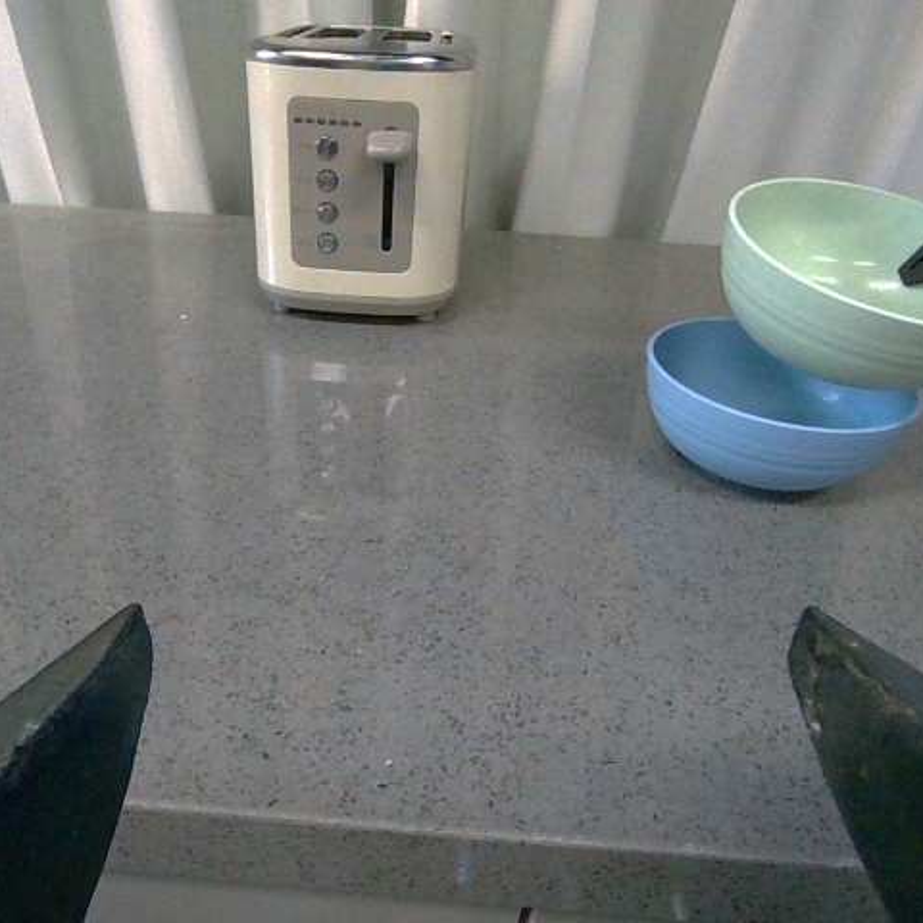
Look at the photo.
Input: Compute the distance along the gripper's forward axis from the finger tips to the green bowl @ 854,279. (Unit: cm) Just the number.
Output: 33.5
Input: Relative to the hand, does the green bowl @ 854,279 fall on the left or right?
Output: right
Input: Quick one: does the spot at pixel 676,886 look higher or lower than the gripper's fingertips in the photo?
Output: lower
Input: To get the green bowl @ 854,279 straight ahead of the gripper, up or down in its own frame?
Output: down
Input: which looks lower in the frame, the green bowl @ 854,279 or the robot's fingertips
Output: the robot's fingertips
